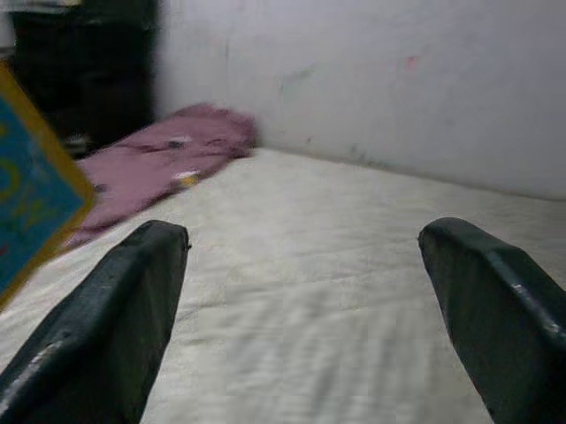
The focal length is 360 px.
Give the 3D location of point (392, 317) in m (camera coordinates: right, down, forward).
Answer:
(0.199, 0.201, 0.655)

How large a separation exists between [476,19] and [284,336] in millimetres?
1067

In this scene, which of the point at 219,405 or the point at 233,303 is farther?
the point at 233,303

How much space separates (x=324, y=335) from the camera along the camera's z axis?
0.609m

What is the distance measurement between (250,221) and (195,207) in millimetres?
177

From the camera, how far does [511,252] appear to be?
0.073 m

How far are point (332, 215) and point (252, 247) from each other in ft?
0.881

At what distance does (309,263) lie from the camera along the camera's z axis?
791 mm

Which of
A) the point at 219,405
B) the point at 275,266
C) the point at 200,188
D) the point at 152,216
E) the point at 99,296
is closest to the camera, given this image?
the point at 99,296

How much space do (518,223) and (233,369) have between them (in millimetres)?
874

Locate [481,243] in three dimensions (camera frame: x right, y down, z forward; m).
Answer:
(0.043, 0.008, 0.078)

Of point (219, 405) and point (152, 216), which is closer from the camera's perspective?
point (219, 405)

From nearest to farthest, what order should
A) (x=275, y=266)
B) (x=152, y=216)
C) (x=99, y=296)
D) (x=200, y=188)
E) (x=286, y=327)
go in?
(x=99, y=296) → (x=286, y=327) → (x=275, y=266) → (x=152, y=216) → (x=200, y=188)

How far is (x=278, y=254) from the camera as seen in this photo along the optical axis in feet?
2.683

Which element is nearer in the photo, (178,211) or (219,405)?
(219,405)

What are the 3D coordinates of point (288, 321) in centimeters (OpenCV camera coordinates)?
(1.0, 20.1, 63.5)

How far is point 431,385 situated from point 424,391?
0.017 m

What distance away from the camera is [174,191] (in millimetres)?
1090

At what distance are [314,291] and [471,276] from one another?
64.8 centimetres

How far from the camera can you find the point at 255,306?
0.666m

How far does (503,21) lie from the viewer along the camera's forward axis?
1035 mm

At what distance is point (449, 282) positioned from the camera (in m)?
0.089

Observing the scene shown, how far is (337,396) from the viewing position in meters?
0.509
